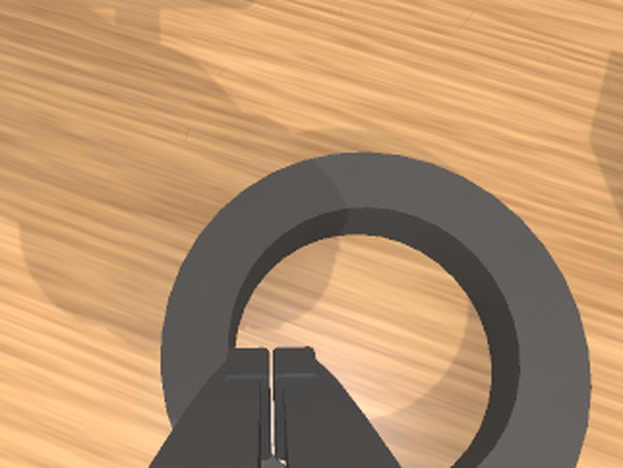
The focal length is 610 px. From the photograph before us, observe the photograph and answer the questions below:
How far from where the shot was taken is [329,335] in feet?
0.619

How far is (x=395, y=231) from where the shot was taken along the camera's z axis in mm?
191

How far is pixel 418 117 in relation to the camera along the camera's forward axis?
0.215 meters

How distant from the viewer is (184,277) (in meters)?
0.168

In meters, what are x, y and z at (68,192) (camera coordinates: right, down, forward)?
(-0.081, -0.014, 0.200)

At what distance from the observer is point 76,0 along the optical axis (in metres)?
0.227

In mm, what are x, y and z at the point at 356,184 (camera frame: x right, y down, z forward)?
(13, -15, 179)

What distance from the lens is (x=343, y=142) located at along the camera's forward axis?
0.691ft

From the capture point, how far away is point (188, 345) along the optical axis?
6.38 inches

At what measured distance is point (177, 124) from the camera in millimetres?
210

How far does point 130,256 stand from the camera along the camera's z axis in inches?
7.65

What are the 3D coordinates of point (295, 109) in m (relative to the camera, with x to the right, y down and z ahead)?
(-0.006, -0.044, 0.214)

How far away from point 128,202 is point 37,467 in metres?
0.082
